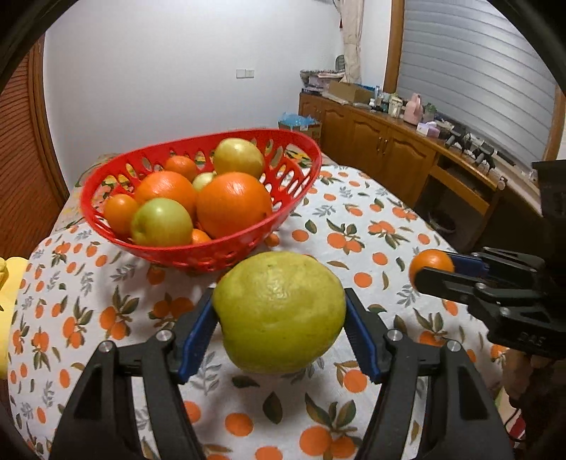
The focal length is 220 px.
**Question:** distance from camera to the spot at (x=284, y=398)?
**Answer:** 13.1 cm.

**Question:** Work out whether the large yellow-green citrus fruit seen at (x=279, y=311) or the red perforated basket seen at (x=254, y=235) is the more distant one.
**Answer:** The red perforated basket.

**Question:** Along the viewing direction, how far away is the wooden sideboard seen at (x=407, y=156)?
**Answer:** 112.2 cm.

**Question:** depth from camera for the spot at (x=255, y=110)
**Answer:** 191.1 cm.

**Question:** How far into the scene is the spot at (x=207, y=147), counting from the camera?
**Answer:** 28.8 cm.

